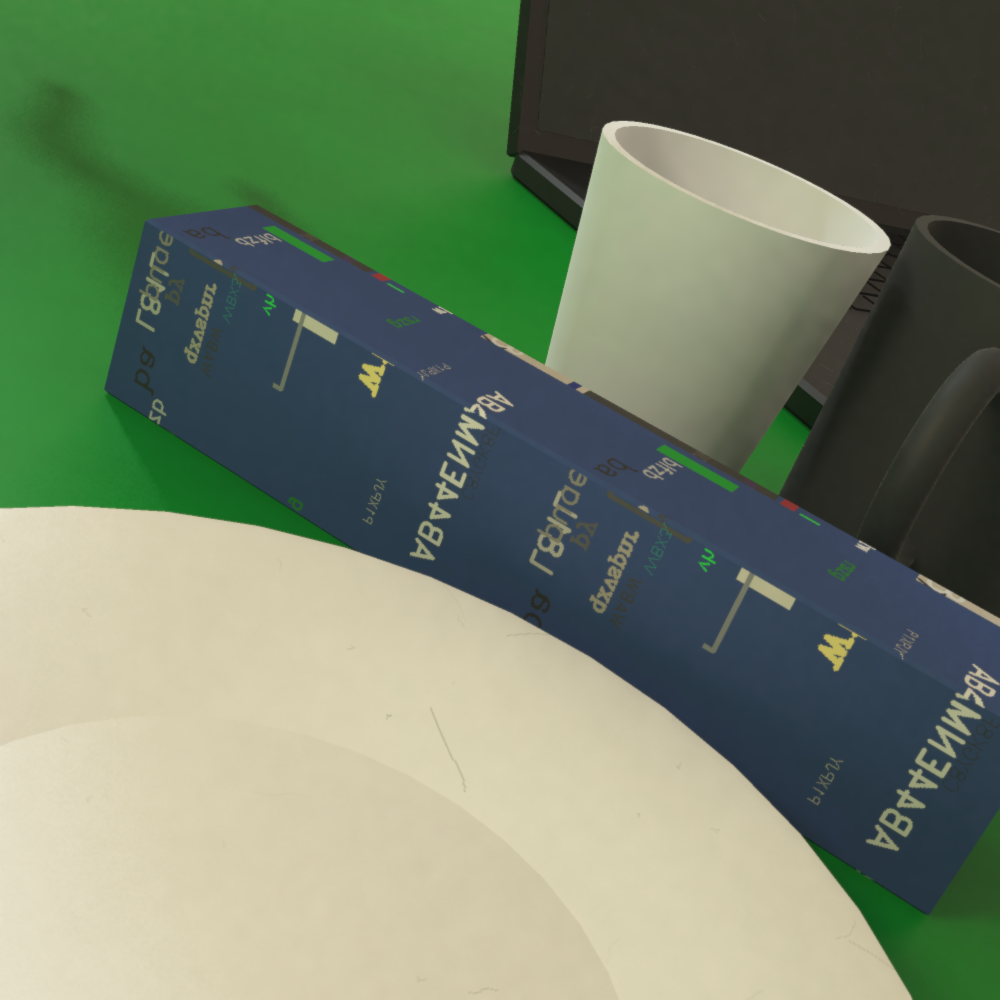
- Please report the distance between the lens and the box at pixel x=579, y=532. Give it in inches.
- ~10.7 inches
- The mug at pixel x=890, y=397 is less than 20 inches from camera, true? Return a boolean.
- true
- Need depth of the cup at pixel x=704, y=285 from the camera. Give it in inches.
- ~12.4 inches
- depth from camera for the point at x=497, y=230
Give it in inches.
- ~20.9 inches
